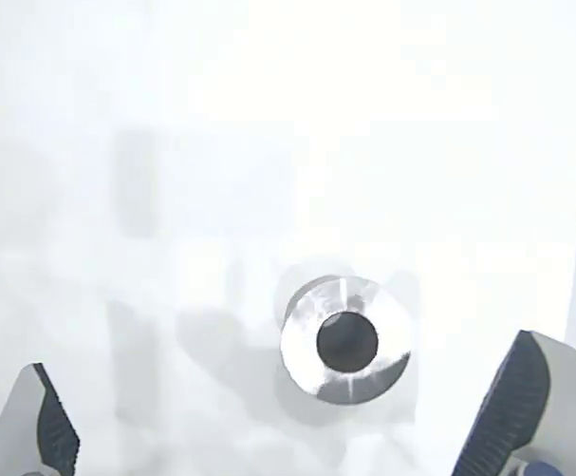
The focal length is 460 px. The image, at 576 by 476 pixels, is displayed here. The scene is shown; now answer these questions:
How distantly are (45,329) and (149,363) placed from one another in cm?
4.5

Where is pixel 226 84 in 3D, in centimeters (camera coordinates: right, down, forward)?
(-2.4, -5.8, 18.7)

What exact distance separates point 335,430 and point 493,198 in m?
0.115

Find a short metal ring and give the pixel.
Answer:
(346,340)

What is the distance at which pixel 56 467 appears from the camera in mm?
83

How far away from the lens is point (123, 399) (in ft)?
0.603

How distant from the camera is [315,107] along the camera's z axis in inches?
7.35

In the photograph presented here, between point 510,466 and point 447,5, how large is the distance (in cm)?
17.4

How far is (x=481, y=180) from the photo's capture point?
0.185 metres

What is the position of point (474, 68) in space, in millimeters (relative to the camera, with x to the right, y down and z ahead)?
(73, -65, 187)

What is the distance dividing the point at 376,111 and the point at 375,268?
61mm

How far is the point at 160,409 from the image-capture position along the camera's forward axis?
0.602 ft

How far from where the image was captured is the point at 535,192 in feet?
0.608

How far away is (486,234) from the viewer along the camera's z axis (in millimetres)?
185

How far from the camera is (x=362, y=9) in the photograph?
0.188m
